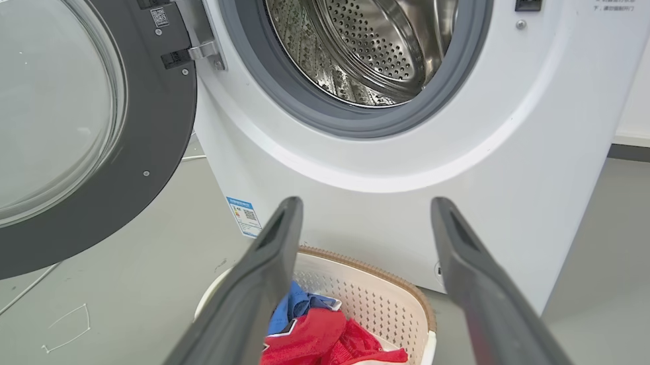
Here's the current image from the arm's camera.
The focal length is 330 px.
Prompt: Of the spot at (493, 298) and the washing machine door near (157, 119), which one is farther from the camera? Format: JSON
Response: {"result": "washing machine door near (157, 119)"}

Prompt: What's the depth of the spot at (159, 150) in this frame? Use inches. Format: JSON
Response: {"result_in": 19.3}

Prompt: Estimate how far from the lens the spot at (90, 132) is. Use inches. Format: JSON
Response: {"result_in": 17.1}

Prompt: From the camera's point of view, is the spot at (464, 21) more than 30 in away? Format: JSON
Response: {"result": false}

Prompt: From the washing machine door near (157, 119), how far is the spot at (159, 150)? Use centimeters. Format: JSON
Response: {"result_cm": 4.5}

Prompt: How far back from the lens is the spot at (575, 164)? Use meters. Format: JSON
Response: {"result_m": 0.315}

